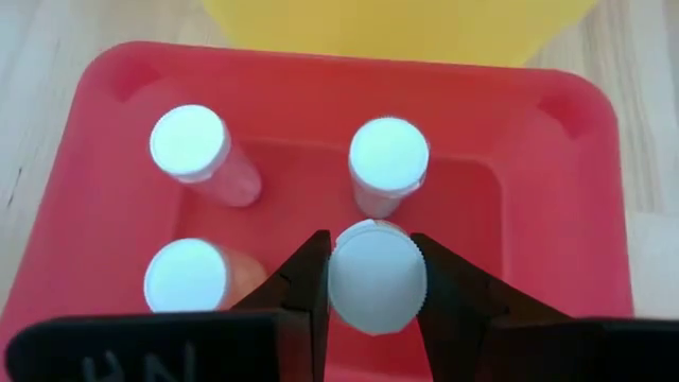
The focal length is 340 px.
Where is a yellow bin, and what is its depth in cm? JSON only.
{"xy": [486, 32], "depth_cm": 15.4}
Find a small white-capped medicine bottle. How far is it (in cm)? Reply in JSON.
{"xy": [196, 153], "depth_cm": 11.8}
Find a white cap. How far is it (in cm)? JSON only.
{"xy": [187, 272], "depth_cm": 10.8}
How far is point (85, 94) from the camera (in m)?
0.12
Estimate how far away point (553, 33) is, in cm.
14.9
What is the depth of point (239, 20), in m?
0.17
